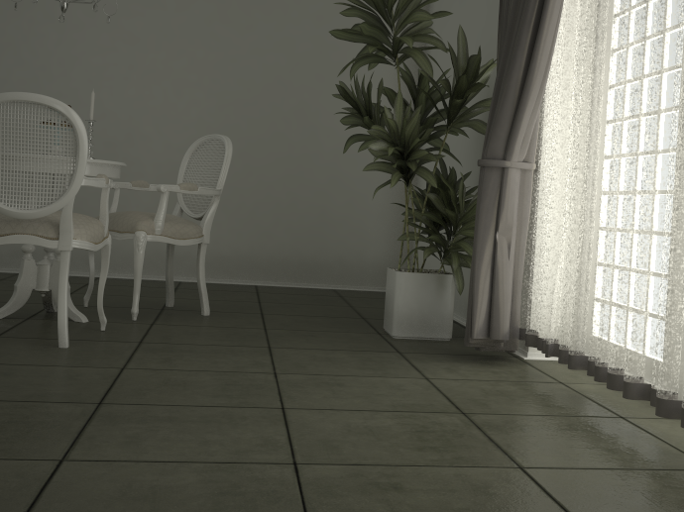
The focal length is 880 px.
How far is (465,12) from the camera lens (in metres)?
5.85

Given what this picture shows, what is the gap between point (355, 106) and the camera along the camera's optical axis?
473 centimetres

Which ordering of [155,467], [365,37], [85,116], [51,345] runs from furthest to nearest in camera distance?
[85,116], [365,37], [51,345], [155,467]

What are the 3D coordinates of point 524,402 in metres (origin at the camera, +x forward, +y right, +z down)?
(3.26, 0.68, 0.54)

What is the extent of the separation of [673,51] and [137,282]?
9.89 ft

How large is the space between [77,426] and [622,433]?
1.70 metres

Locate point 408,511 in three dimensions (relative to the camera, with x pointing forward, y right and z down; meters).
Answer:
(2.03, 0.15, 0.58)

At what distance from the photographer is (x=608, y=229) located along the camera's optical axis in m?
3.18

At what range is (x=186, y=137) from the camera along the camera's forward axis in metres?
6.94

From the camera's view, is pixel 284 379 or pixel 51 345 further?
pixel 51 345

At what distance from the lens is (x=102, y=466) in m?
2.24

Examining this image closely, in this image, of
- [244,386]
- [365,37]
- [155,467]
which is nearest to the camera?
[155,467]

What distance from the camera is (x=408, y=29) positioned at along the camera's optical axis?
4569 mm

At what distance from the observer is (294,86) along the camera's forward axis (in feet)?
23.0

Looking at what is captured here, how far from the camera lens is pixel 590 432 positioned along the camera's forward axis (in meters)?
2.86

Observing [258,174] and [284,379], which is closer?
[284,379]

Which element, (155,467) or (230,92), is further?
(230,92)

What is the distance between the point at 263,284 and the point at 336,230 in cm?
73

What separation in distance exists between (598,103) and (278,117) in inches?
157

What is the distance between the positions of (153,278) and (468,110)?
3.42 m

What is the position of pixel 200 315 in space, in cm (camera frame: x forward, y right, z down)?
(510, -81, 34)

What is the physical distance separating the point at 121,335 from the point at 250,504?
238 centimetres

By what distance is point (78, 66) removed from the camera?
6811 millimetres
